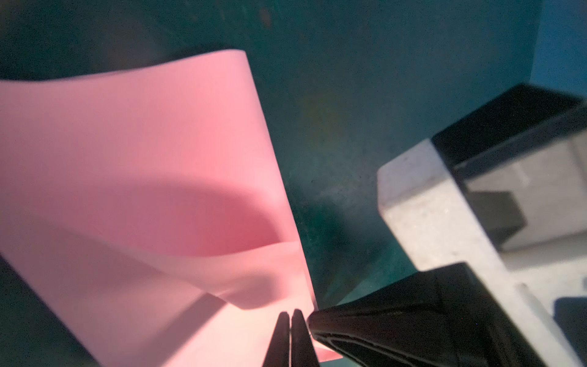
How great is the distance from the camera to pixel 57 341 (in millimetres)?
72

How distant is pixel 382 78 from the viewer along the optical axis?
0.452 feet

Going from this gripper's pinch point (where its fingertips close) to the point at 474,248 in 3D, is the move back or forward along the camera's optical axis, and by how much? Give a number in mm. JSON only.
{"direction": "back", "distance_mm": 39}

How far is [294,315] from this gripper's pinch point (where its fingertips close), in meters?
0.007

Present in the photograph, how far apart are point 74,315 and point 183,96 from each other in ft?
0.277

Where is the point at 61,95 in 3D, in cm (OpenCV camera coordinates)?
(-6.9, -2.8, 6.2)

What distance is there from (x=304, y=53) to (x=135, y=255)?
11.4cm

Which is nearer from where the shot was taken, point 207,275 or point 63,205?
point 63,205

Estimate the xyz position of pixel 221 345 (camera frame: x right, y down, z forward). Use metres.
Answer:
(-0.037, 0.075, 0.108)

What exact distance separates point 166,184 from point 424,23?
0.200m

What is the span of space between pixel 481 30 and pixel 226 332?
326mm

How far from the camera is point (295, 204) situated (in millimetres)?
118

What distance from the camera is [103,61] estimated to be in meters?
0.066

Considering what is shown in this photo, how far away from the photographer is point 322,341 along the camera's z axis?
141 mm

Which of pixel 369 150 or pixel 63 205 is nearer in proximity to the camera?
pixel 63 205

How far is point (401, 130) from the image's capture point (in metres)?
0.161

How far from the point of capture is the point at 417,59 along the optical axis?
0.511 ft

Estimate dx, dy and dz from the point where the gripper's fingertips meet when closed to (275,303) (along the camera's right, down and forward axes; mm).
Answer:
(-9, 11, 28)

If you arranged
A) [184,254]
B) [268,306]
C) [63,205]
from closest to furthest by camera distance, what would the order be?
[63,205], [184,254], [268,306]

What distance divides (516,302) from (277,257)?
92 mm

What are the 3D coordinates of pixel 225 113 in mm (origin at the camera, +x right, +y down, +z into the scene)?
(-28, -32, 88)

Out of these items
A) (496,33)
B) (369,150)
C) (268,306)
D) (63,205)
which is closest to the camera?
(63,205)

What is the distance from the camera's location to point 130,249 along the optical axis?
78 millimetres

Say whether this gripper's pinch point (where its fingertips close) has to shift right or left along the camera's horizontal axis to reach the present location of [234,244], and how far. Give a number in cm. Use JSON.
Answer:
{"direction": "left", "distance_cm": 2.7}

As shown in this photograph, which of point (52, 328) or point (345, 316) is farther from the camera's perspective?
point (345, 316)

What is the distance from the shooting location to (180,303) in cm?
9.2

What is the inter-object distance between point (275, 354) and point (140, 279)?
6.0 centimetres
